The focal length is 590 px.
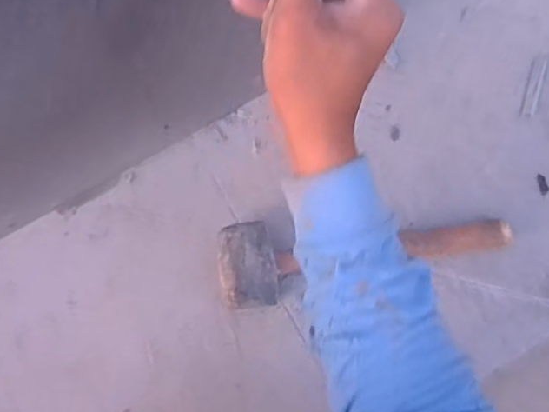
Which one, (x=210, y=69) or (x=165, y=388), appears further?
(x=165, y=388)

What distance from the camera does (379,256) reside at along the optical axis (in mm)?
354

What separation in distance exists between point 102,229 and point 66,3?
357 millimetres

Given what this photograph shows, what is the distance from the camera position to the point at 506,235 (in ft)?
2.184

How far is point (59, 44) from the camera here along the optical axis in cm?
44.1

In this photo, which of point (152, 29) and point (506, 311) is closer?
point (152, 29)

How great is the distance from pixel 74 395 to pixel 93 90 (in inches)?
14.33

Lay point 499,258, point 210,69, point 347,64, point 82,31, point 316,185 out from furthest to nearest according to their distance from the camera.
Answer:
point 499,258
point 210,69
point 82,31
point 316,185
point 347,64

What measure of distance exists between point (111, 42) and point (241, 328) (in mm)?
362

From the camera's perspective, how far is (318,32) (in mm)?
319

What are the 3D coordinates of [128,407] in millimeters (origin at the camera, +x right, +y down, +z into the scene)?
(-167, 230, 681)

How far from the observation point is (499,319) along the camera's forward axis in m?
0.685

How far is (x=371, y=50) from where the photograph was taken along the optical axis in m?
0.325

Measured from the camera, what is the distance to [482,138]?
71.6cm

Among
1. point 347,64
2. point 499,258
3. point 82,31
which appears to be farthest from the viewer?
point 499,258

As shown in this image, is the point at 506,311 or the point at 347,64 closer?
the point at 347,64

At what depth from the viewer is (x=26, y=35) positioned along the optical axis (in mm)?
413

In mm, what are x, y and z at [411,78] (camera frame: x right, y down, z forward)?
(172, -160, 733)

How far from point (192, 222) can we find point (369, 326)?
392mm

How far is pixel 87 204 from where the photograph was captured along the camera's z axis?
0.724 m

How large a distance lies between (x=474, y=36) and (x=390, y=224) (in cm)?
48.6

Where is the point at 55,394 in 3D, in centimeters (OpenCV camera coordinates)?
(-25.1, 21.6, 68.7)

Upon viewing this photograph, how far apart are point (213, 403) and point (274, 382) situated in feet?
0.241
